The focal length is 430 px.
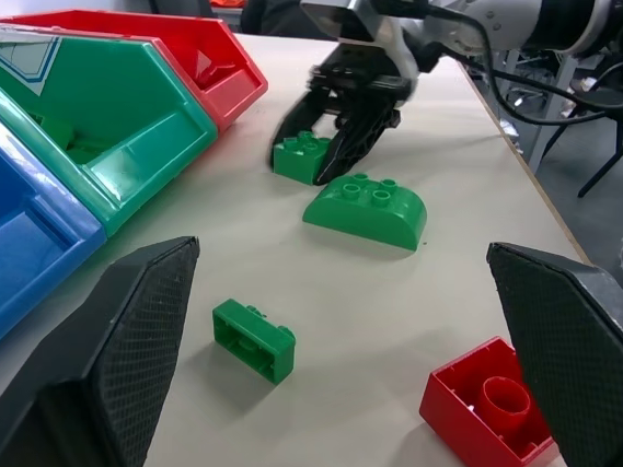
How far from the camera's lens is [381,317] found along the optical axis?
0.179m

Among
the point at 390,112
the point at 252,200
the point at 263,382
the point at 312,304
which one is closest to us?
the point at 263,382

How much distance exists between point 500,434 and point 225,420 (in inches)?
3.24

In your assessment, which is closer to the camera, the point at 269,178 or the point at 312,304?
the point at 312,304

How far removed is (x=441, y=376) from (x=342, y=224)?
0.381ft

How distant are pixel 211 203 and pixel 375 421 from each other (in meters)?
0.157

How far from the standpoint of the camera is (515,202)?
10.65 inches

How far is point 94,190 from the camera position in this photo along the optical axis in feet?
0.569

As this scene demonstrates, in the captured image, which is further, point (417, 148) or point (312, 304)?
point (417, 148)

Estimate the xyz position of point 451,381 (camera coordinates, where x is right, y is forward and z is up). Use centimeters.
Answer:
(4.2, 13.0, -4.4)

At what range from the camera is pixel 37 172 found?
0.157 metres

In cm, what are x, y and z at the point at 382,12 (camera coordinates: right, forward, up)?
(4.3, 25.6, 13.4)

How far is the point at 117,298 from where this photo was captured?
68 millimetres

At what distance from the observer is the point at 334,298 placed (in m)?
0.187

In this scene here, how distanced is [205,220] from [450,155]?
0.196 meters

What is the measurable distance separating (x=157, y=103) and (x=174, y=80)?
1.9cm

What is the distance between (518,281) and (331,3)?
212mm

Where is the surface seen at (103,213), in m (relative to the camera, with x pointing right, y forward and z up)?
(-0.083, 0.171, 0.008)

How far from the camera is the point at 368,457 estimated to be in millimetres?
130

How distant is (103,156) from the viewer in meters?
0.191

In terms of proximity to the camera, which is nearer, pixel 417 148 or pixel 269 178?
pixel 269 178

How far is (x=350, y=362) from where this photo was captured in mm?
159

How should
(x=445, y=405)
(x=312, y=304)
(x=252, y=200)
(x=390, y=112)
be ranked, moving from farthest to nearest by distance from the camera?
(x=390, y=112) > (x=252, y=200) > (x=312, y=304) > (x=445, y=405)
